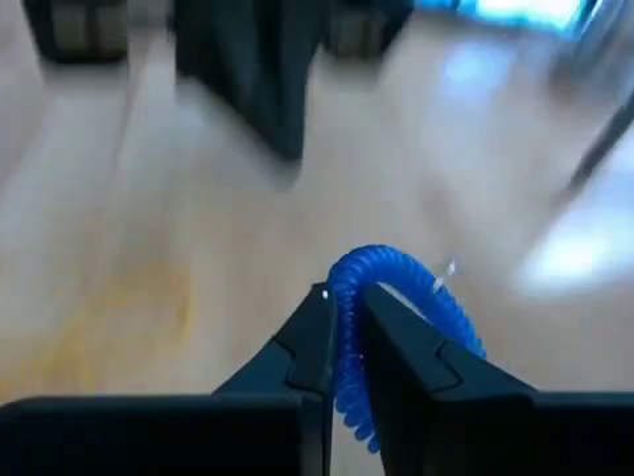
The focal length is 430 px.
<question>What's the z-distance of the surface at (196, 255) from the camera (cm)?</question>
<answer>20.4 cm</answer>
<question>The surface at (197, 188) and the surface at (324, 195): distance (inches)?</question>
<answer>2.8 in</answer>
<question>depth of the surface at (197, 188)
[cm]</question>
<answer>23.8 cm</answer>
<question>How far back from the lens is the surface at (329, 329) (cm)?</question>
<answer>8.1 cm</answer>
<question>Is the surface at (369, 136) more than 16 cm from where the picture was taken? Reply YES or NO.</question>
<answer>YES</answer>
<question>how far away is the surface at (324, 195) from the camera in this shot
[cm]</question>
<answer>25.5 cm</answer>
